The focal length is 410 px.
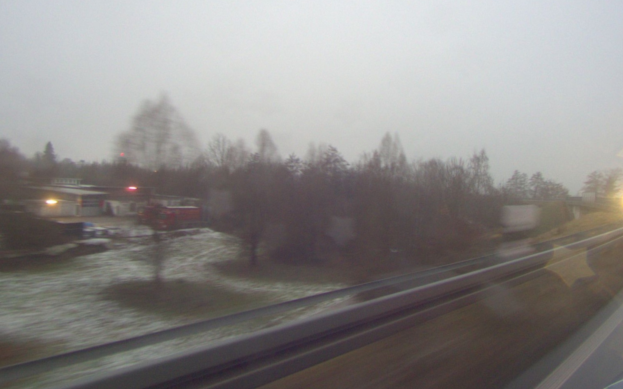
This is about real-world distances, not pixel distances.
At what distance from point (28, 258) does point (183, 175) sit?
64.8ft

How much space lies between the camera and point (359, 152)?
64770 millimetres

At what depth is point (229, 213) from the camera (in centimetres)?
4843

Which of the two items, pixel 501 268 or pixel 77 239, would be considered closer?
pixel 501 268

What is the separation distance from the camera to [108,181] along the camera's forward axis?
31.4 m

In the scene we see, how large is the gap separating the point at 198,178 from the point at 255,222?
11945mm

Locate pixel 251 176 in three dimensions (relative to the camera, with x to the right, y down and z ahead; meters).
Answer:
(-6.78, -1.93, 45.03)

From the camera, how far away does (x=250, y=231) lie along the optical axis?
1747 inches

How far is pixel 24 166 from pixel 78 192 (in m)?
33.7

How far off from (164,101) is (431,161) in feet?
119

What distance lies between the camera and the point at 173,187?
36672mm

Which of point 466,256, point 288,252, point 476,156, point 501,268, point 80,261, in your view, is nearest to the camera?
point 501,268

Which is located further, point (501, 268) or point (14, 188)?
point (14, 188)

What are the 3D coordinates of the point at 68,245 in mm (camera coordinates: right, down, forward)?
(-26349, 5373, 42660)

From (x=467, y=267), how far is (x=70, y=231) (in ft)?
150

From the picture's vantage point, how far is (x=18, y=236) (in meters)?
38.0

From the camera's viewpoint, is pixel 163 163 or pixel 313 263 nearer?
pixel 163 163

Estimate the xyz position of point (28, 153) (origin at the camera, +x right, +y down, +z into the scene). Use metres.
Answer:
(-30.16, -4.21, 41.65)

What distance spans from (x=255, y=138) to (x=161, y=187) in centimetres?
1690

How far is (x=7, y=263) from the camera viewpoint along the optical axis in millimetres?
36269

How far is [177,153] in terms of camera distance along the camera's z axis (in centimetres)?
3552

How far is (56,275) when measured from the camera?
35795 millimetres

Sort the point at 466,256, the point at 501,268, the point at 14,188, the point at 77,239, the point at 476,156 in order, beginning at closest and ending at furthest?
1. the point at 501,268
2. the point at 466,256
3. the point at 14,188
4. the point at 77,239
5. the point at 476,156
